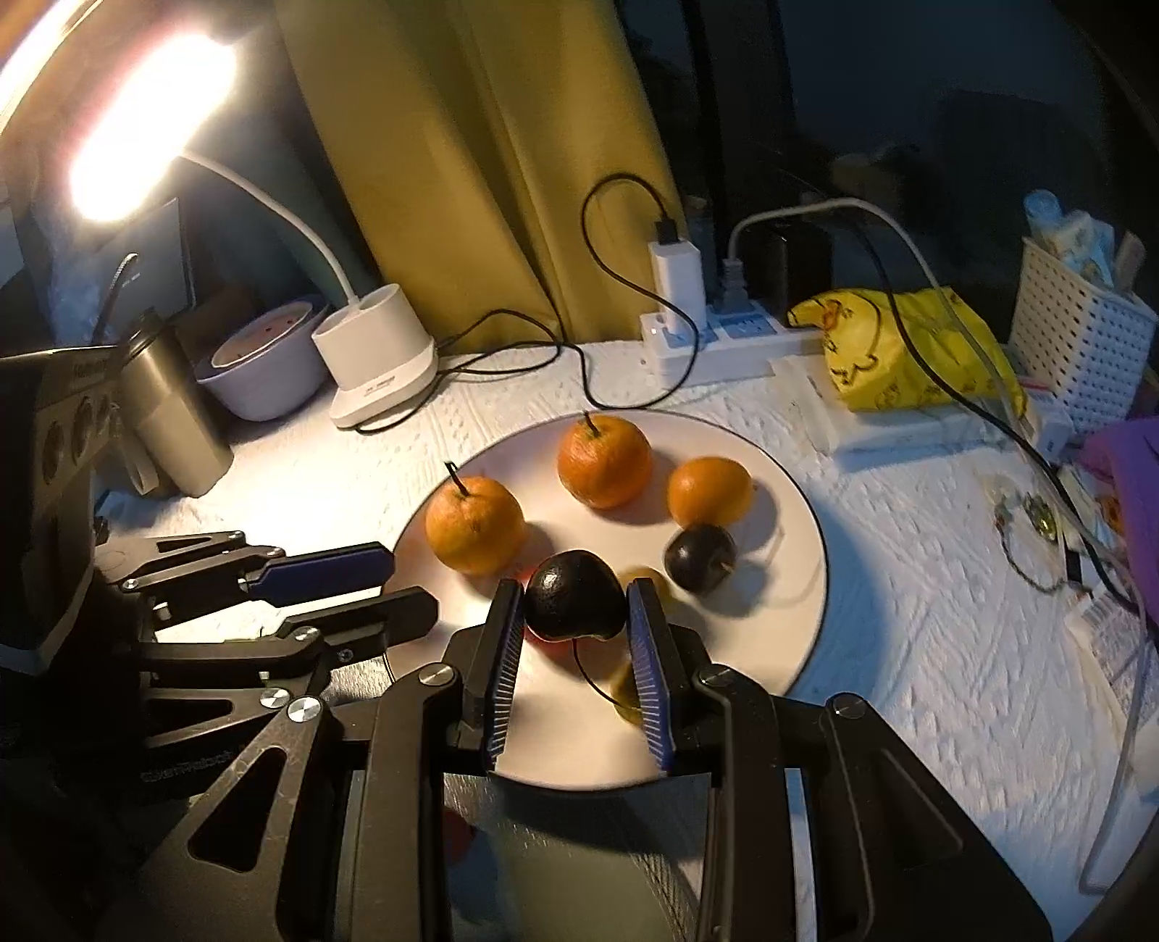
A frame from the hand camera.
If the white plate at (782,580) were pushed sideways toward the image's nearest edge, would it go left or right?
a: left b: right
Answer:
b
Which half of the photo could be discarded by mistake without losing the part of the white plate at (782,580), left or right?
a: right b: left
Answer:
b
